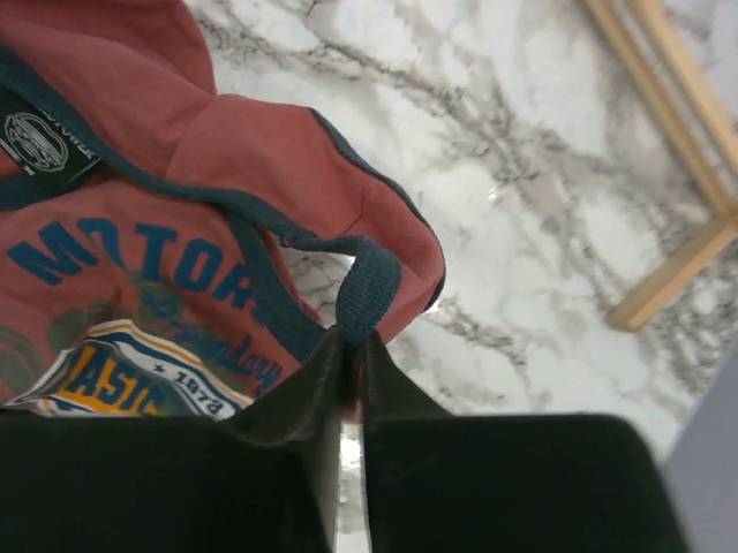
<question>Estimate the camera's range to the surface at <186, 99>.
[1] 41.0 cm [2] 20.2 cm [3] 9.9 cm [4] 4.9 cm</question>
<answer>2</answer>
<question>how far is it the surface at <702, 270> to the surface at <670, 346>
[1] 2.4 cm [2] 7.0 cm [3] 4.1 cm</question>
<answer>2</answer>
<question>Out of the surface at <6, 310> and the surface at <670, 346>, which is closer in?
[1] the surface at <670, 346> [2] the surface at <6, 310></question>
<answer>2</answer>
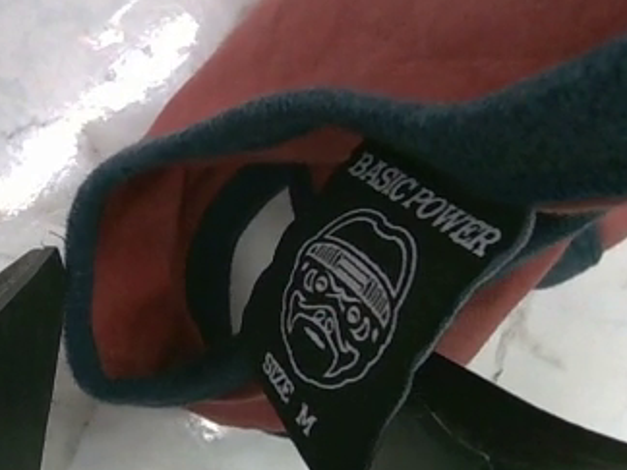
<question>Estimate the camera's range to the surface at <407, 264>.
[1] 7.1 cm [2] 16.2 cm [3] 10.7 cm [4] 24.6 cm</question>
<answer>3</answer>
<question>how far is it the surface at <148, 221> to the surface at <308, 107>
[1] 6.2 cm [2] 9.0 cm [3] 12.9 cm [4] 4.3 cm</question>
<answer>1</answer>
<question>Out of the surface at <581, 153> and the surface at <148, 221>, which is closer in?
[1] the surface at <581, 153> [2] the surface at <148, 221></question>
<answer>1</answer>
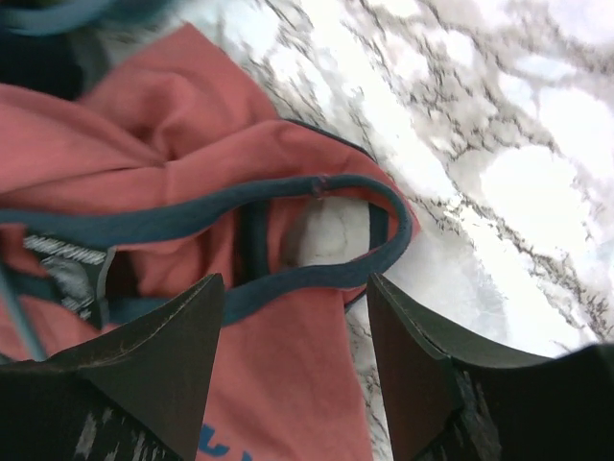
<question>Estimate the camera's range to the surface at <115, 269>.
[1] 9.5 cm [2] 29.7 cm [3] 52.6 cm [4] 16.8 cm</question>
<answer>4</answer>
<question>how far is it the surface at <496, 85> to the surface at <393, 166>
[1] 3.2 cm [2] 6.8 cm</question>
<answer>2</answer>
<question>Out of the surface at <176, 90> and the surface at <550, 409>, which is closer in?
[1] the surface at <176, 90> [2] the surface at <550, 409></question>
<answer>2</answer>
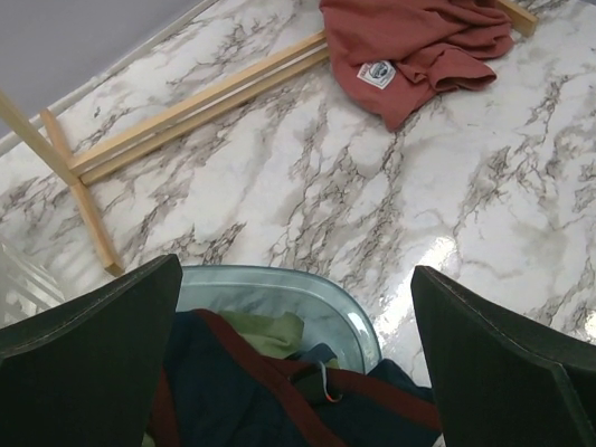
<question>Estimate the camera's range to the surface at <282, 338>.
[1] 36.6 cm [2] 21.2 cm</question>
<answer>1</answer>
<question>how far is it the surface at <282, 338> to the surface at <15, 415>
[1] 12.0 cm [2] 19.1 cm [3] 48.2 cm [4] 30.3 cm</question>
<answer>4</answer>
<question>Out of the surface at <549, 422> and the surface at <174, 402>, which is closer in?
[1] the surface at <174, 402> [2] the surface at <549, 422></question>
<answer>2</answer>
